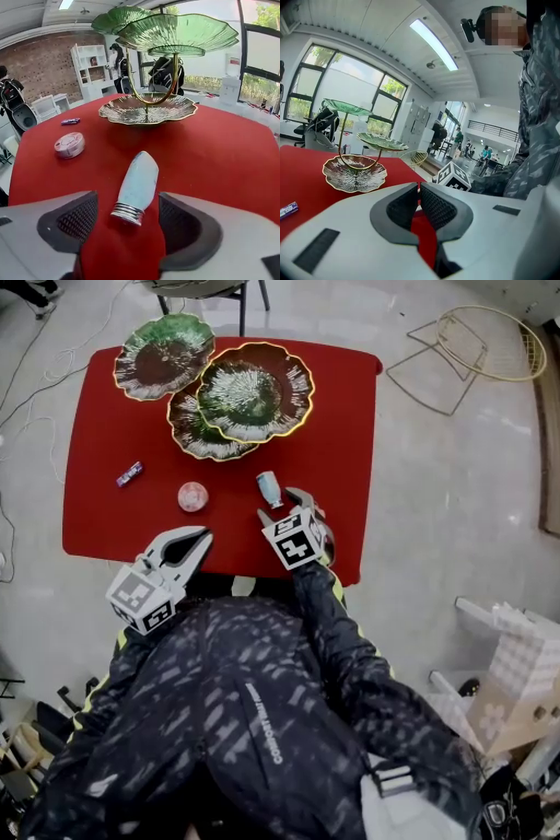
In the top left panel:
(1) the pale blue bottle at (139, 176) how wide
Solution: About 3.8cm across.
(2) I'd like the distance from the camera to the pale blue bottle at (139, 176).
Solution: Estimated at 11.3cm.
